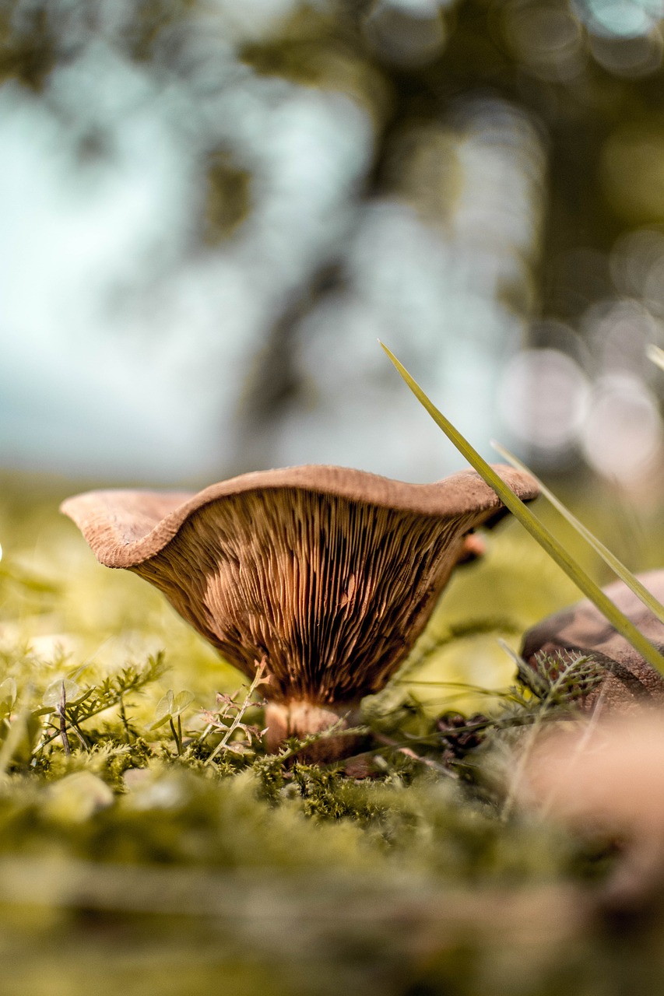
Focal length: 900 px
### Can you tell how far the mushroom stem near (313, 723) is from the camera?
15.0 cm

